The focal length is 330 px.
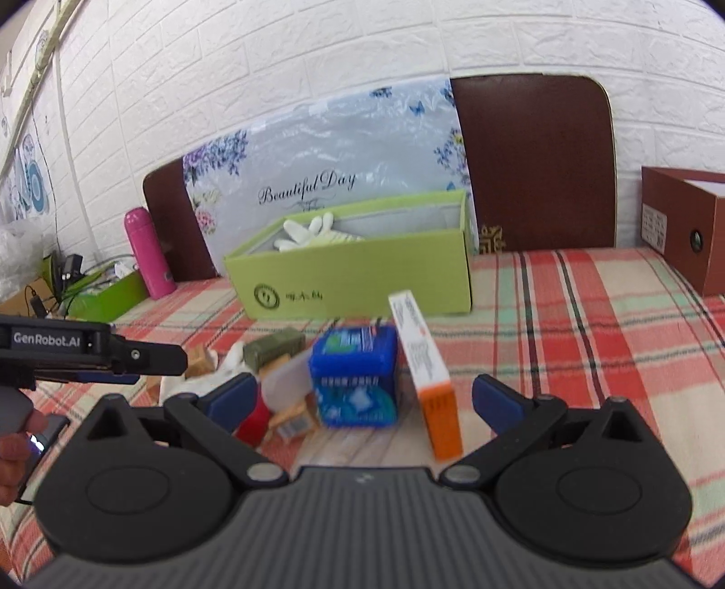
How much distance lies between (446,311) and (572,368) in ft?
0.457

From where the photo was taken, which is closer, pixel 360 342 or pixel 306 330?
pixel 360 342

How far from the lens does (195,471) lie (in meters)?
0.052

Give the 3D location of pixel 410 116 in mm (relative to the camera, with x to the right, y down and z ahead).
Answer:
(61, -230, 394)

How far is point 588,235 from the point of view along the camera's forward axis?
1.263 feet

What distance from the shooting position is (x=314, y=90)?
43.3 cm

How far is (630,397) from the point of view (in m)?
0.180

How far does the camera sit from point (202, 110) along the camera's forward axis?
49.5cm

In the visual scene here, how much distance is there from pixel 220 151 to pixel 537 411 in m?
0.578

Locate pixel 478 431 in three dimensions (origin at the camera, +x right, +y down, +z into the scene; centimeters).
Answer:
(7.8, 9.4, 20.6)

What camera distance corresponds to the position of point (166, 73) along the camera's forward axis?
0.472 metres

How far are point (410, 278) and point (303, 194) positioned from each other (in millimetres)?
260

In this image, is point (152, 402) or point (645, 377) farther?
point (152, 402)

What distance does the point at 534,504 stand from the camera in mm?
43

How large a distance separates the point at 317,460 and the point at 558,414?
0.546 ft

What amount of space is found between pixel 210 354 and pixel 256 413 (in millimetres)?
167

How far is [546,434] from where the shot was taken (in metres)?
0.069

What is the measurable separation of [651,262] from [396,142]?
1.212 feet

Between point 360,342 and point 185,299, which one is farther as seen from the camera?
point 185,299

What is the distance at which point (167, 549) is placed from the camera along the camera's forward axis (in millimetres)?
32

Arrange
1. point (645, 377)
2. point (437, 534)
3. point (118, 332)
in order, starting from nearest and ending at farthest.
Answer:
point (437, 534)
point (645, 377)
point (118, 332)

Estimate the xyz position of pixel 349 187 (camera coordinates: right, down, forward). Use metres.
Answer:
(-0.020, -0.150, 0.465)

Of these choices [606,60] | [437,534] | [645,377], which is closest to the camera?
[437,534]
